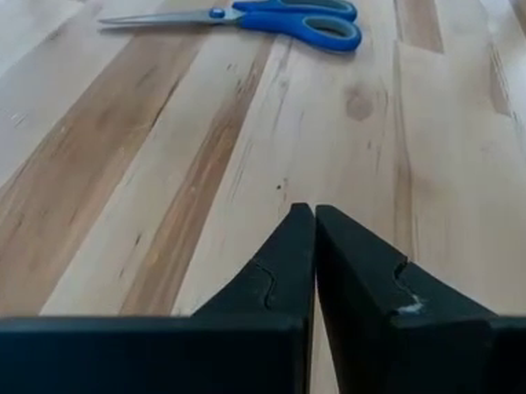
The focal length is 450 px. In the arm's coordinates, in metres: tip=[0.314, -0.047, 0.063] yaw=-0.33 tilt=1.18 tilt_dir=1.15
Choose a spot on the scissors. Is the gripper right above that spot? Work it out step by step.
Scissors: at (307, 15)
Going straight down, the gripper lands at: (262, 360)
Error right in the image ≈ 0.023 m
Error up in the image ≈ 0.245 m
Image right, in the arm's axes = (cos(yaw), sin(yaw)) = (cos(-0.33), sin(-0.33)) = (0.946, -0.324)
Image up, in the arm's axes = (-sin(yaw), cos(yaw)) = (0.324, 0.946)
Move = error right × image right + error up × image up = 0.023 × (0.946, -0.324) + 0.245 × (0.324, 0.946) = (0.101, 0.224) m
Target = tip + move = (0.314, -0.047) + (0.101, 0.224) = (0.415, 0.177) m
Length of the move = √(0.101² + 0.224²) = 0.246 m
Lined up (within 0.02 m)? 0.246 ≥ 0.02, so no
